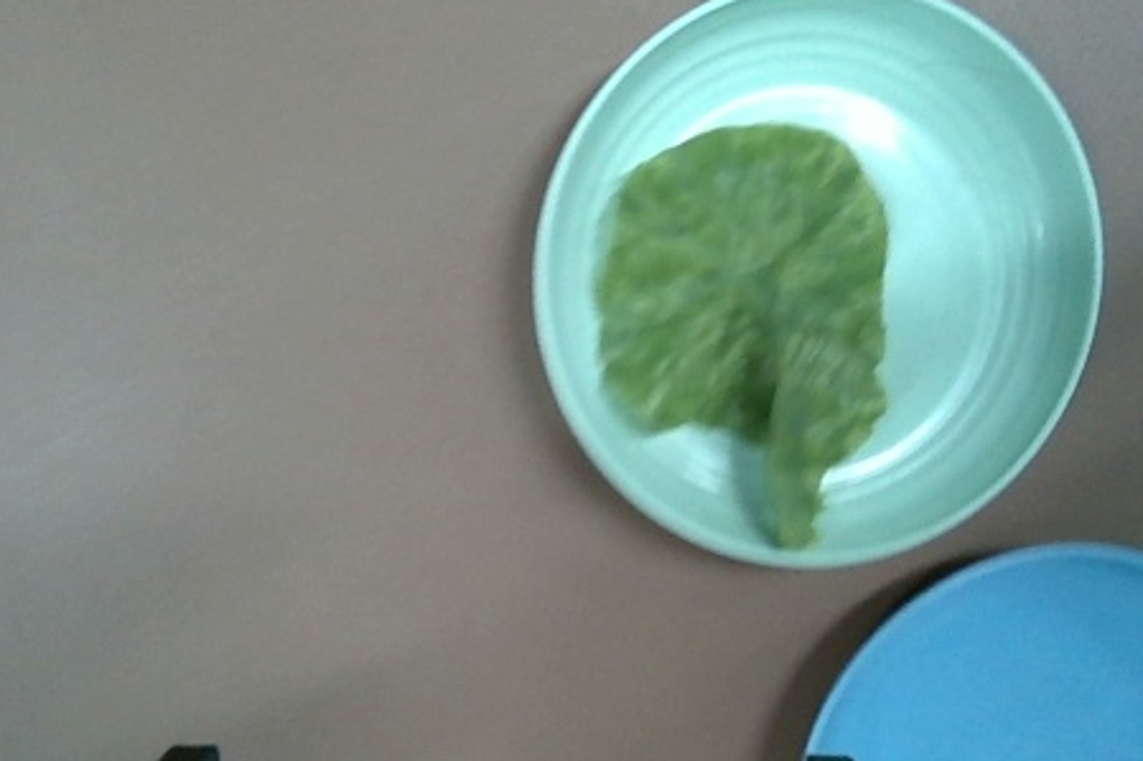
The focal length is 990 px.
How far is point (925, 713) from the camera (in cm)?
37.7
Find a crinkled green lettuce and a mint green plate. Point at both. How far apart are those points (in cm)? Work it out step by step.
Crinkled green lettuce: pixel (739, 283), depth: about 34.2 cm
Mint green plate: pixel (960, 136), depth: about 34.7 cm
Difference across the image: about 9.5 cm
Depth difference = 34.7 - 34.2 = 0.5 cm
Distance = sqrt(difference across the image^2 + depth difference^2) = sqrt(9.5^2 + 0.5^2) = 9.5 cm
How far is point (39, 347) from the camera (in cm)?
33.6
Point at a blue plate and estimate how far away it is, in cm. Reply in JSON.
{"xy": [1062, 724], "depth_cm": 38.5}
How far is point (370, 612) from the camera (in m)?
0.360
